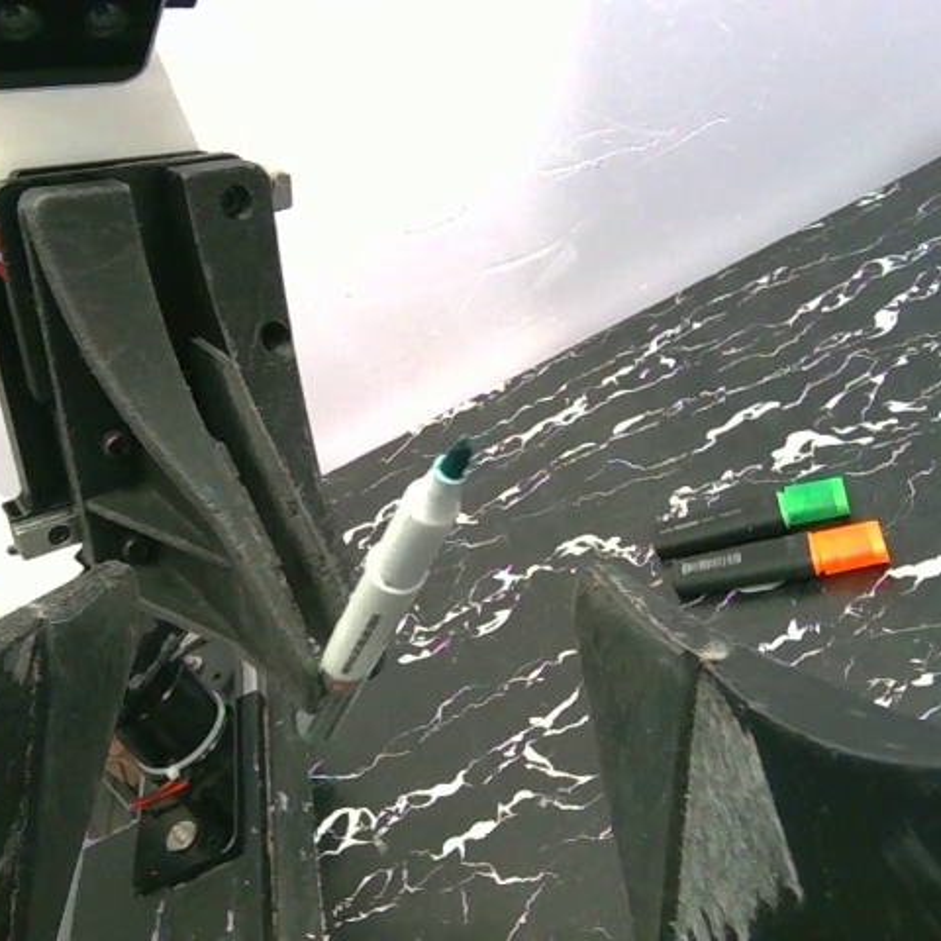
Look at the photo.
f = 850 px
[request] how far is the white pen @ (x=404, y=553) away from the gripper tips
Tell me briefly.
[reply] Looks like 2.2 centimeters.
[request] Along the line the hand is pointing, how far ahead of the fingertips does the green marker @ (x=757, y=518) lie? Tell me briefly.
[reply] Around 20.4 centimeters to go.
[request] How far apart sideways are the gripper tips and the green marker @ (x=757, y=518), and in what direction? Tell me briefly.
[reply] 21.3 centimeters to the right.
